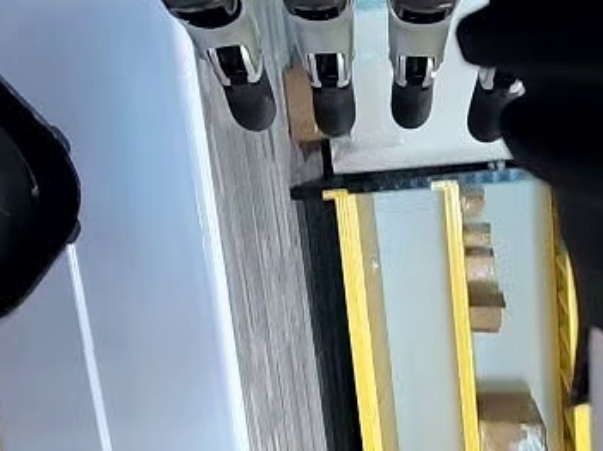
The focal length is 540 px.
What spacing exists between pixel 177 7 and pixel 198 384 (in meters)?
0.244

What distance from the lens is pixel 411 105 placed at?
17.4cm

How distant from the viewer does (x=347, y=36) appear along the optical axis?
0.155m

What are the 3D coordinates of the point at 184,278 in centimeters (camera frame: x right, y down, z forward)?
(-6.4, 3.0, 30.8)

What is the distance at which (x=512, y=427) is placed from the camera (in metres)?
1.266

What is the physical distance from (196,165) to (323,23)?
164 millimetres

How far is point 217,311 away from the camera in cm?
31.0

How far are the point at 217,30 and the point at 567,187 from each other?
9.4 centimetres

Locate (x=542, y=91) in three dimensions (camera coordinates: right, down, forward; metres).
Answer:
(0.028, -0.016, 0.061)

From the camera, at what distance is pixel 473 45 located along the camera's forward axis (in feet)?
0.222

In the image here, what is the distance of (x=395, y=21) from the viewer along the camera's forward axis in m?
0.140

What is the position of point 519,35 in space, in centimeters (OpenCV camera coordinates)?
(2.5, -2.2, 6.0)

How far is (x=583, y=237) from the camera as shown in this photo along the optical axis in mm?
62

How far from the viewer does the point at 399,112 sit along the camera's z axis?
17.9 cm

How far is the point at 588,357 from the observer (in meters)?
0.068
